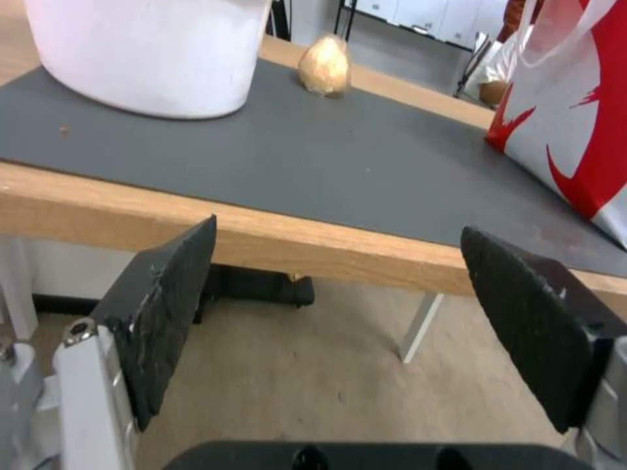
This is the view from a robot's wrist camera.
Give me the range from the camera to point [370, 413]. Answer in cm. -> 107.4 cm
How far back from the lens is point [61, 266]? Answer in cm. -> 98.4 cm
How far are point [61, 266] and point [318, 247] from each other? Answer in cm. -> 108.3 cm
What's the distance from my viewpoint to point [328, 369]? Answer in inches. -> 45.1 in
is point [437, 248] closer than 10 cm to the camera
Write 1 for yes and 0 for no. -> 0
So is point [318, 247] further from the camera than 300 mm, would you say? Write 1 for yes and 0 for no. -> 0
